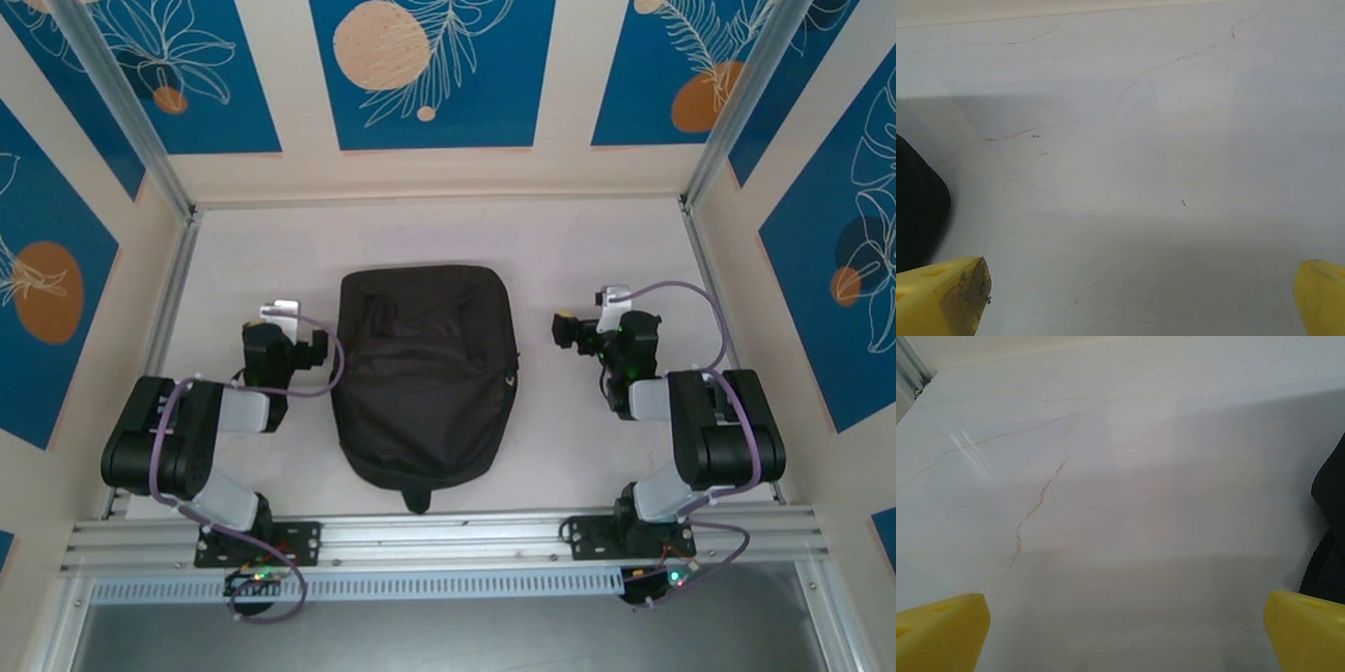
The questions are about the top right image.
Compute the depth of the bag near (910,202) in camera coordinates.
The camera is 7.5in from the bag near (910,202).
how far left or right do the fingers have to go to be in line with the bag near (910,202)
Should be 5.6in to the left.
